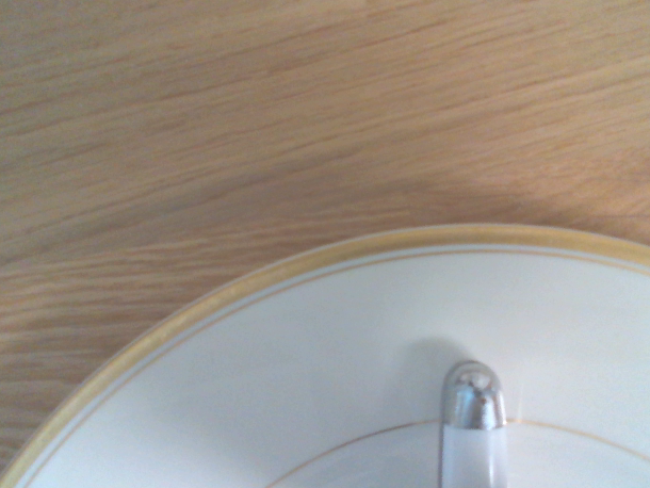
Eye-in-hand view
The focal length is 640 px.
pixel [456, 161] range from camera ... 6.3 inches
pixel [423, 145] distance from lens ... 6.3 inches
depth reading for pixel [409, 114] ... 6.3 inches
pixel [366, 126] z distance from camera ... 6.3 inches
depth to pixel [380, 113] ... 6.3 inches
